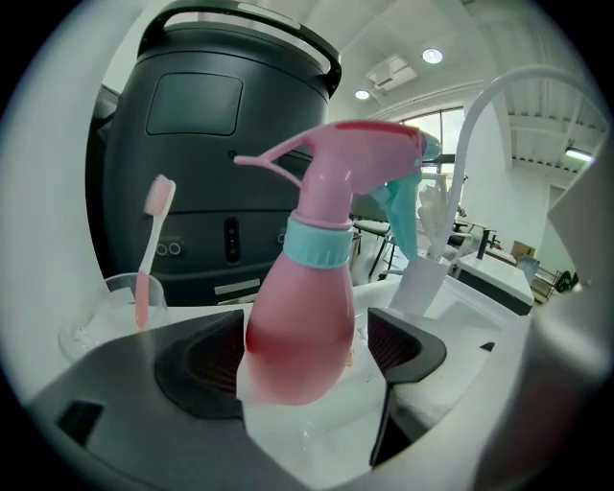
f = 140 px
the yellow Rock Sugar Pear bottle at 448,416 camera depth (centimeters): yellow Rock Sugar Pear bottle not visible
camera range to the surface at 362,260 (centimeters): 161.4
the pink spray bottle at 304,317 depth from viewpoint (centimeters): 6.8
